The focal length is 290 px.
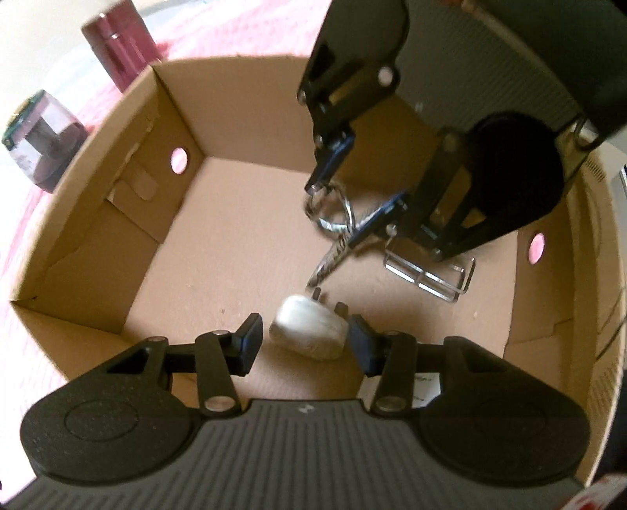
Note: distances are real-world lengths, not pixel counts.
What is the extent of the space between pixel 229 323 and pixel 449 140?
196mm

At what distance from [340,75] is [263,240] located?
154 millimetres

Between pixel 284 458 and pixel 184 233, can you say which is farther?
pixel 184 233

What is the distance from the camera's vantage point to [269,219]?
0.253 metres

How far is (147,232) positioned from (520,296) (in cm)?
31.7

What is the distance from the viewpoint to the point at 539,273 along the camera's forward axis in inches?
6.42

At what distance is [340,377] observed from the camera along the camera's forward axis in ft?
0.641

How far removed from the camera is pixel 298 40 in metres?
0.384

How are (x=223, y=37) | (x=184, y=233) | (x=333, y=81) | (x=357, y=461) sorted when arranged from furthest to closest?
(x=223, y=37)
(x=184, y=233)
(x=333, y=81)
(x=357, y=461)

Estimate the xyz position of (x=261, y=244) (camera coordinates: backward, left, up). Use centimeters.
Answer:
(-24.5, 3.7, 0.2)

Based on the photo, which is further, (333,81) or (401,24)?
(333,81)

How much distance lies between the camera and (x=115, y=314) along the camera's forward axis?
21.4 cm

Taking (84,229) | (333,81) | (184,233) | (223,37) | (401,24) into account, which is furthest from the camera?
(223,37)

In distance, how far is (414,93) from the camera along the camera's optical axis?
96mm

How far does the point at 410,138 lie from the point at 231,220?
16.6 cm

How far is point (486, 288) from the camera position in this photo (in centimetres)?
20.3

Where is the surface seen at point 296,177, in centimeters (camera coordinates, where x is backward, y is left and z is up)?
(-26.6, 0.7, 6.4)

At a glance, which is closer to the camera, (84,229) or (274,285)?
(84,229)

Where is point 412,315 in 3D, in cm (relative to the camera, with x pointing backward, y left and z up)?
(-20.6, -8.0, -5.1)

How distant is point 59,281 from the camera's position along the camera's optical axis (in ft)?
0.491

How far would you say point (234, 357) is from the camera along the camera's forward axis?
103mm

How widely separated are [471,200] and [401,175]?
11.3 centimetres

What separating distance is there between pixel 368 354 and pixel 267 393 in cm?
12.5
